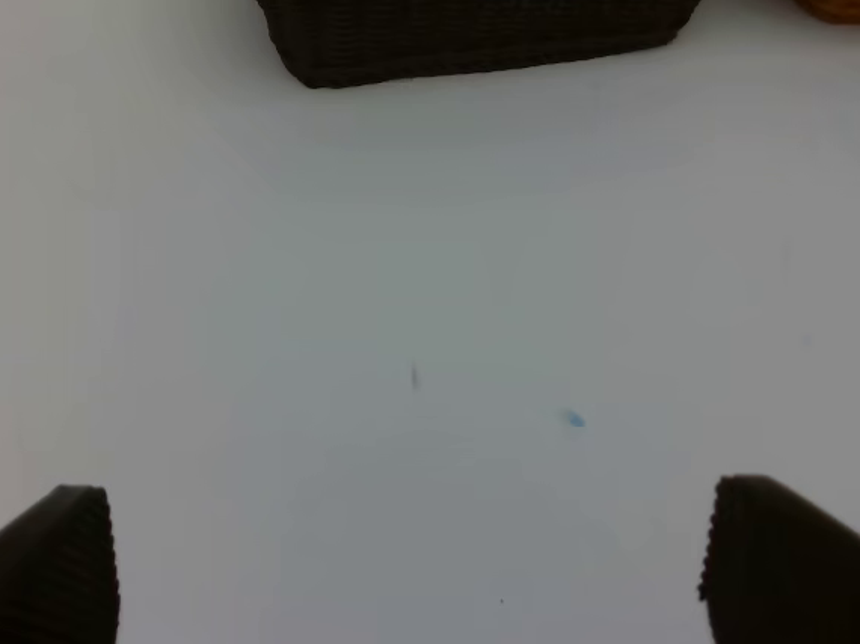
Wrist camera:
Question: wrist view, how much up or down to line the jaws with the dark basket at 368,2? No need to be exact. Reply in plain English.
Answer: Aligning the fingers with the dark basket at 368,2, as seen in the wrist camera, takes a vertical move of 2 centimetres up.

Question: Compute the lateral displacement of the dark basket at 368,2 from the center of the fingertips. No need to be exact. Reply in plain English.
Answer: The off-center distance of the dark basket at 368,2 from the gripper centerline is 1 centimetre left.

Question: Along the gripper's pointing direction, would the dark basket at 368,2 lie beyond a 20 centimetres advance? Write 1 for yes and 0 for no.
Answer: 1

